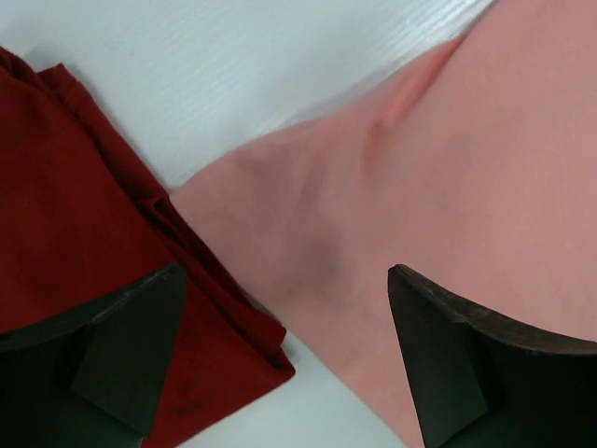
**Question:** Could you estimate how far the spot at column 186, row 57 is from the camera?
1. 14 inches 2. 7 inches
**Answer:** 2

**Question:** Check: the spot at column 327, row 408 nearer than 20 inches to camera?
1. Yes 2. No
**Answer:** 1

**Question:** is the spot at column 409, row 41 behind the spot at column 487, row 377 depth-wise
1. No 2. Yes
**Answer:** 2

